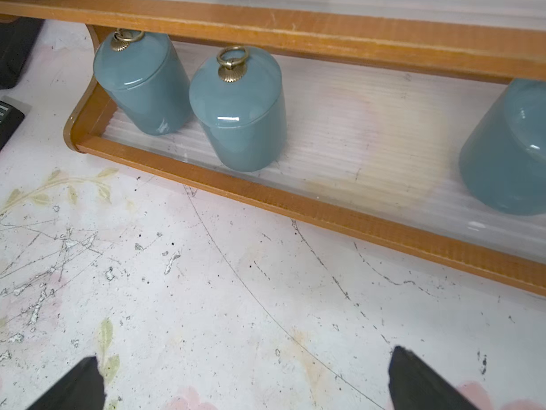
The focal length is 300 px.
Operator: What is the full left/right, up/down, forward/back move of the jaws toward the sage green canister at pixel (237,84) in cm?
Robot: left: 1 cm, up: 6 cm, forward: 17 cm
